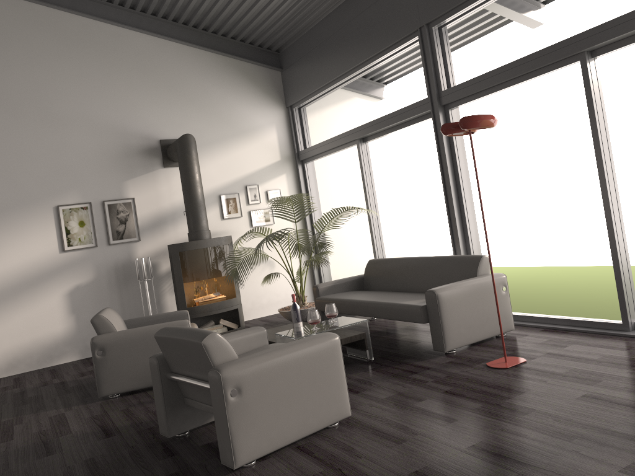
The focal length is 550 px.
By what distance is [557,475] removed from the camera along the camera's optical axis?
2.30 metres

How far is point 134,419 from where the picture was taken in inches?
156

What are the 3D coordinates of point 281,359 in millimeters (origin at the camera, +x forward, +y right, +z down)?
(3008, -199, 784)

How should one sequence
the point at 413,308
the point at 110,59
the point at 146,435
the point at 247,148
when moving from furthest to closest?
the point at 247,148 > the point at 110,59 > the point at 413,308 > the point at 146,435

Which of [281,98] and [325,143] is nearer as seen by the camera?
[325,143]

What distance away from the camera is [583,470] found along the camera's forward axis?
7.60ft

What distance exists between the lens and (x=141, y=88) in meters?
7.45

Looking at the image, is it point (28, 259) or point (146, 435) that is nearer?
point (146, 435)

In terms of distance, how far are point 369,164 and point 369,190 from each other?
1.13 feet

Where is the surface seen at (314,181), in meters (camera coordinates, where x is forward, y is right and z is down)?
(8.51, -0.05, -0.54)

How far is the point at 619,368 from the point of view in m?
3.50

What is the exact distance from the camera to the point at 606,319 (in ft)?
15.8

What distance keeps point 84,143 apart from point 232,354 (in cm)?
504

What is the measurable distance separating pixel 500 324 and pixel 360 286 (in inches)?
99.5

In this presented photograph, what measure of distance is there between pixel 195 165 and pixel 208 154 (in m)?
0.81

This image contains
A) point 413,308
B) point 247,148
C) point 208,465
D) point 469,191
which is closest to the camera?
point 208,465

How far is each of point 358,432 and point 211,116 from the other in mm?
5754

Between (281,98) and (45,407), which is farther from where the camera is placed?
(281,98)

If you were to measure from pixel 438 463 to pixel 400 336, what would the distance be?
9.11ft

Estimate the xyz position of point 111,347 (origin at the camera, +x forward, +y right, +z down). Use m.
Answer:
(4.66, -1.74, 1.11)

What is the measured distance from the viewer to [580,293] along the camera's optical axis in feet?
20.2

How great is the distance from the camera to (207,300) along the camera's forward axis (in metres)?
6.99

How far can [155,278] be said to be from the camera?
7.31 meters
